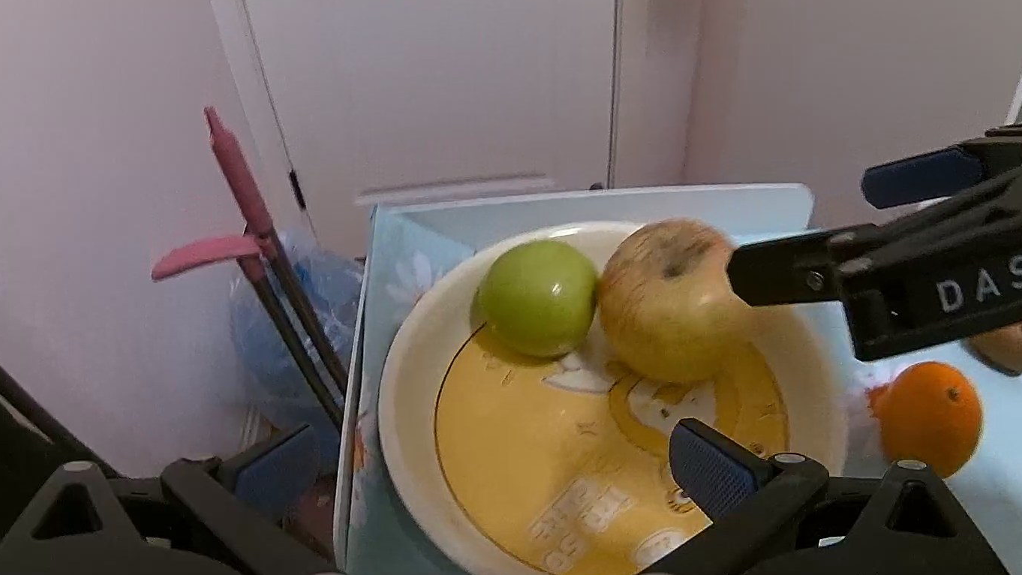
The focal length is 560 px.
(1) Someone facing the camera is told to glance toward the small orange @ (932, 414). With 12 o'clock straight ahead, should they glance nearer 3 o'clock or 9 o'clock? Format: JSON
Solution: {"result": "9 o'clock"}
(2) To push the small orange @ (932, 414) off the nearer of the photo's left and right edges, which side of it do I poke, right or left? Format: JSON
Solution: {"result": "left"}
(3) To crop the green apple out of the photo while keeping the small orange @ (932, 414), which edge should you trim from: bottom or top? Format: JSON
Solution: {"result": "top"}
